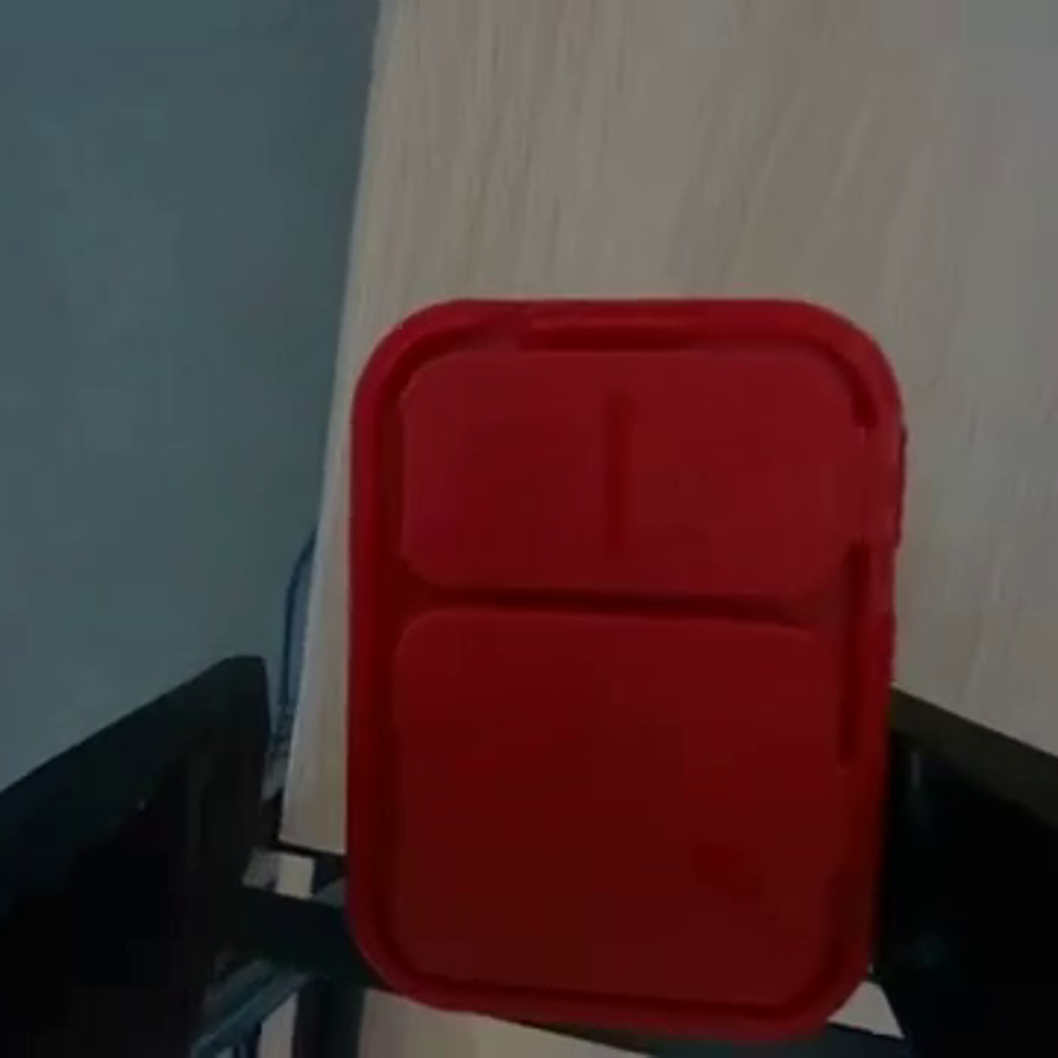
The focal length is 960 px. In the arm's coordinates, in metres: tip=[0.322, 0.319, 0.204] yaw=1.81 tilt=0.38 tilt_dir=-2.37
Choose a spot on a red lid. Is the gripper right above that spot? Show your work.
Red lid: pixel (630, 454)
Spot straight below the gripper: (543, 704)
Offset right in the image ≈ 0.010 m
Offset up in the image ≈ 0.026 m
Image right, in the arm's axes = (cos(yaw), sin(yaw)) = (cos(1.81), sin(1.81)) = (-0.237, 0.972)
Image up, in the arm's axes = (-sin(yaw), cos(yaw)) = (-0.972, -0.237)
Move = offset right × image right + offset up × image up = 0.010 × (-0.237, 0.972) + 0.026 × (-0.972, -0.237) = (-0.028, 0.004) m
Goal = tip + move = (0.322, 0.319) + (-0.028, 0.004) = (0.294, 0.323) m
Length of the move = √((-0.028)² + 0.004²) = 0.028 m
Lined up (within 0.02 m)? 0.028 ≥ 0.02, so no
